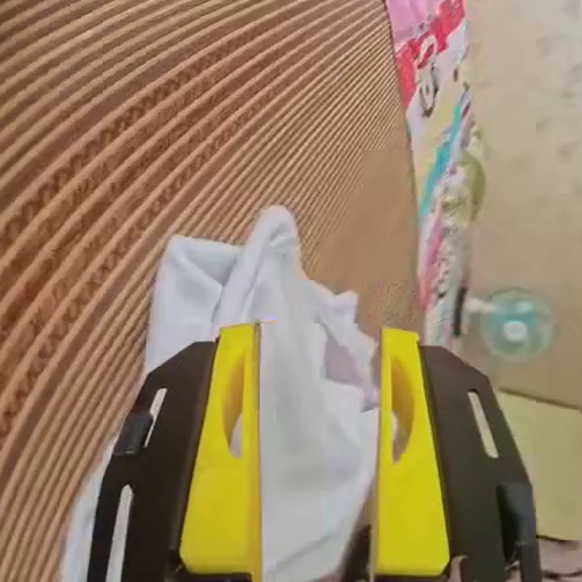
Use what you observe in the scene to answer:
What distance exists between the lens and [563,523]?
83.98 inches

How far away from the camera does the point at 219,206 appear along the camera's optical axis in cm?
33.3

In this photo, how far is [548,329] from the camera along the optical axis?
1.738m

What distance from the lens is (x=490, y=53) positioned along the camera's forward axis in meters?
1.204

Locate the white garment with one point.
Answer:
(306, 405)

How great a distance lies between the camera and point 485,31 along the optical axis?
3.766 feet

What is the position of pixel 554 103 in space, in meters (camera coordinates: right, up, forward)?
(1.023, 0.789, 1.214)

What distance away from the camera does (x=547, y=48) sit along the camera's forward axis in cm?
106.9

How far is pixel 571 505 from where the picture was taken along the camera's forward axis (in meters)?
2.179

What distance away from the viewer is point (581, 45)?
0.987m
